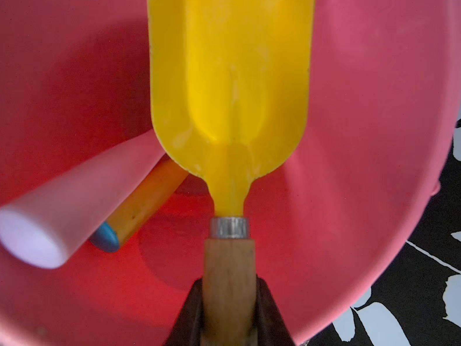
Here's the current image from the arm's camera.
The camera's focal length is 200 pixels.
the yellow hand trowel distance from viewpoint ... 90 mm
claw alignment to the yellow hand trowel ... 1 mm right, 97 mm up
